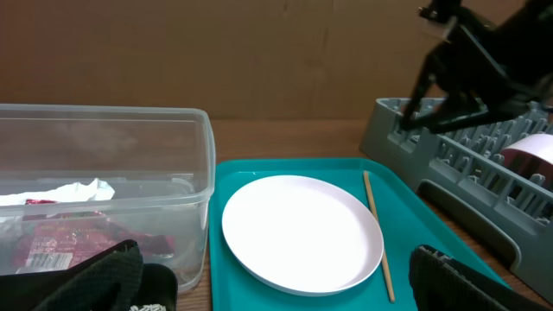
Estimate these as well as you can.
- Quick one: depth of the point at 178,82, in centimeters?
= 54.9
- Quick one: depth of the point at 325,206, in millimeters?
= 378
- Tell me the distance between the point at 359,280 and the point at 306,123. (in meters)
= 0.423
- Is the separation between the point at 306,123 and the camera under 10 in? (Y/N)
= N
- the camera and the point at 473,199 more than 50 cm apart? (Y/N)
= N
